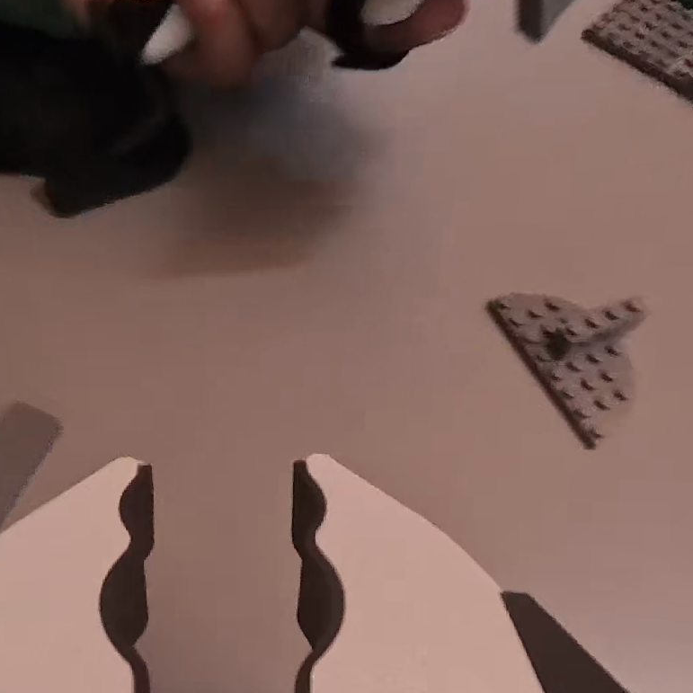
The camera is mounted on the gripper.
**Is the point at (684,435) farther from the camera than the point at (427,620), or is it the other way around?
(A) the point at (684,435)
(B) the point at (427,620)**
A

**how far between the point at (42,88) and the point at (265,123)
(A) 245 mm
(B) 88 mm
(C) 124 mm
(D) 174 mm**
B

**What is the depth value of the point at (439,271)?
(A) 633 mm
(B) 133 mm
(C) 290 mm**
C

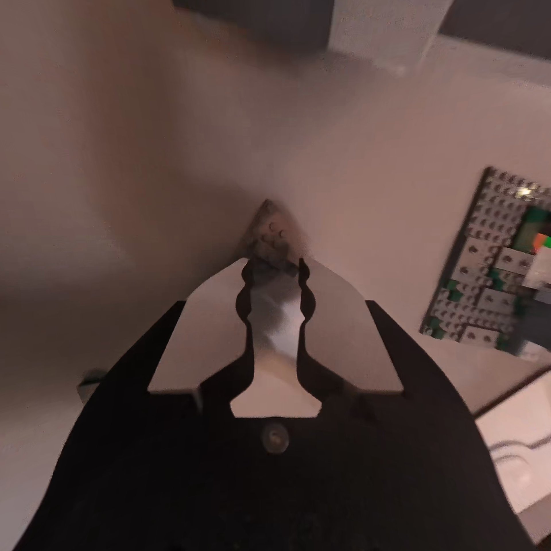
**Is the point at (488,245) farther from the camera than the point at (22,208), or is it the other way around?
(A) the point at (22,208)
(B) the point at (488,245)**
B

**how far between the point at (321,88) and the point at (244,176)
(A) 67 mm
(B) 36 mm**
A

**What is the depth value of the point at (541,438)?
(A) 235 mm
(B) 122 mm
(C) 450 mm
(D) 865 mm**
A

